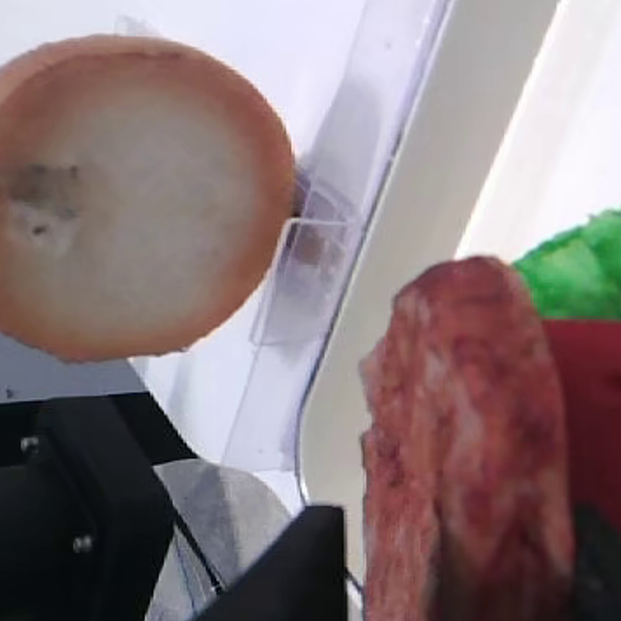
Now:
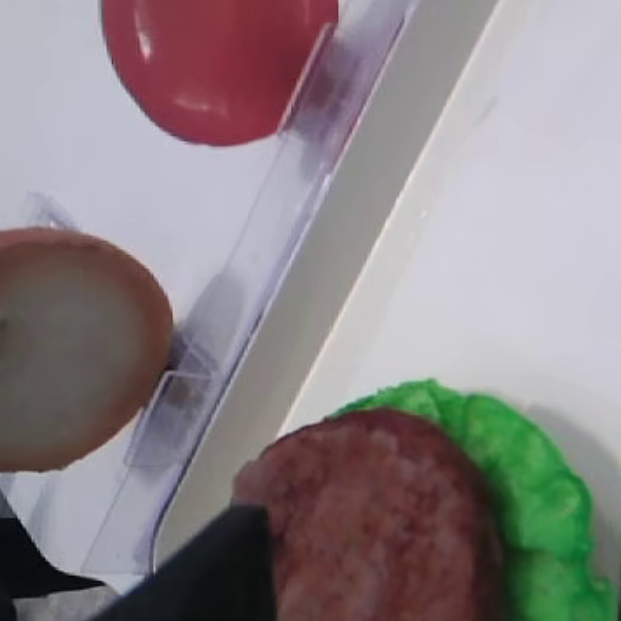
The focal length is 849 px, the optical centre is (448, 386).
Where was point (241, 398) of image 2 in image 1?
[388, 247]
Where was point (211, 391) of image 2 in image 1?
[349, 242]
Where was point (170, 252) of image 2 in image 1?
[279, 60]
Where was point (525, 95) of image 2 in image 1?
out of view
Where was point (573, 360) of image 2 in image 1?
out of view
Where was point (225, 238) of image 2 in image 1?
[347, 28]
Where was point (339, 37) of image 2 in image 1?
out of view
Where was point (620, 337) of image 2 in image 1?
out of view
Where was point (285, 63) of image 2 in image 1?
out of view
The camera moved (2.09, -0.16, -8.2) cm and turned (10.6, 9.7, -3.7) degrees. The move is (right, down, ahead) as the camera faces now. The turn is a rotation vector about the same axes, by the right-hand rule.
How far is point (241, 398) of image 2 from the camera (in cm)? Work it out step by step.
Match in image 1: (388, 247)
Lens distortion: small
Without the rotation = (388, 247) rotated by (-10.6, -9.7, 3.7) degrees = (246, 396)
Disparity in x = 246 - 241 = 5 px, too small to triangulate
Depth ≈ 29.4 cm
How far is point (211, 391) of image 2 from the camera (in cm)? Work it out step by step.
Match in image 1: (349, 242)
Lens distortion: small
Without the rotation = (349, 242) rotated by (-10.6, -9.7, 3.7) degrees = (206, 388)
Disparity in x = 206 - 211 = -5 px, too small to triangulate
Depth ≈ 32.7 cm
